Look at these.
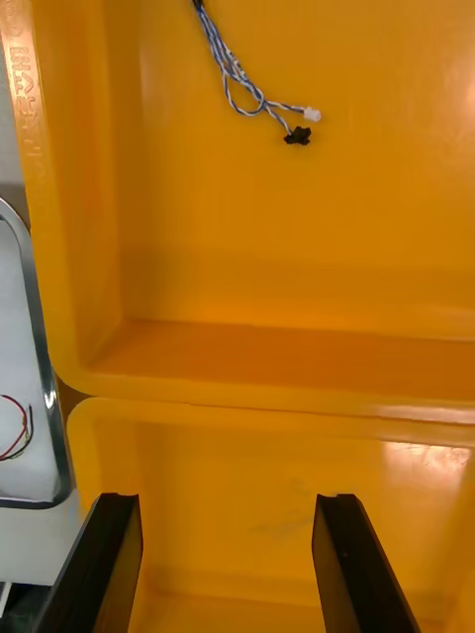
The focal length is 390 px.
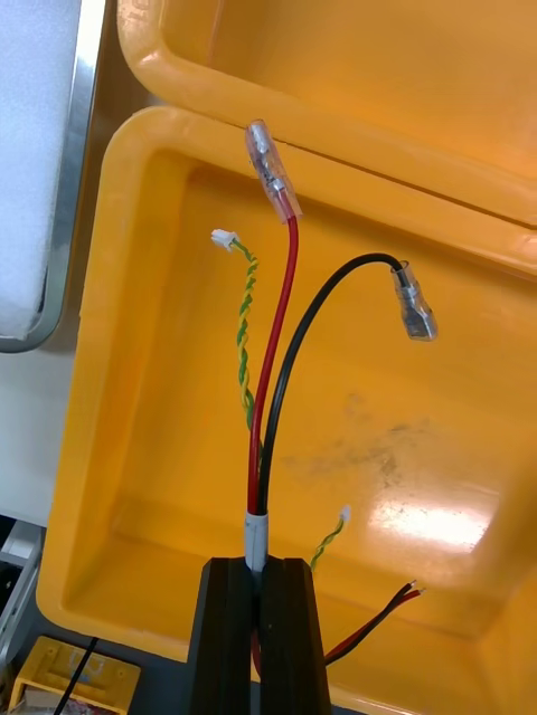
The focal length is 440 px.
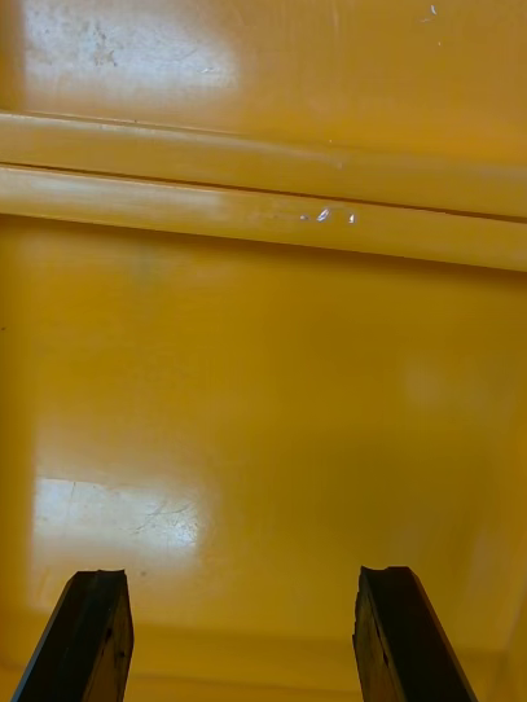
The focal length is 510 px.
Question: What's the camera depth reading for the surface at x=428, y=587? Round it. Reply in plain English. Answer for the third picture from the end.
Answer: Roughly 36 cm.

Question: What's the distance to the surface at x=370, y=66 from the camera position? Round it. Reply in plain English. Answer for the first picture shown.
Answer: The depth is 20 cm.

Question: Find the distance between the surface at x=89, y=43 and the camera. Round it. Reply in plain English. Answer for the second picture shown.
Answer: Approximately 19 cm.

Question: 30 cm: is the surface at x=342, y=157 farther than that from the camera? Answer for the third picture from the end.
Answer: No

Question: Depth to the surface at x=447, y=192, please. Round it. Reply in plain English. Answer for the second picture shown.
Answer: Estimated at 17 cm.

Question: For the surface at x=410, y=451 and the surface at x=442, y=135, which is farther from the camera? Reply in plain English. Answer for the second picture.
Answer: The surface at x=410, y=451, by depth.

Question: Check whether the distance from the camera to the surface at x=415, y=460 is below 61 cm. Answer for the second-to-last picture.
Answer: Yes

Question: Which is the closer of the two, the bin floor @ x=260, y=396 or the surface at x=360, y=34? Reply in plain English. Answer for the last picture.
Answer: The surface at x=360, y=34, it seems.

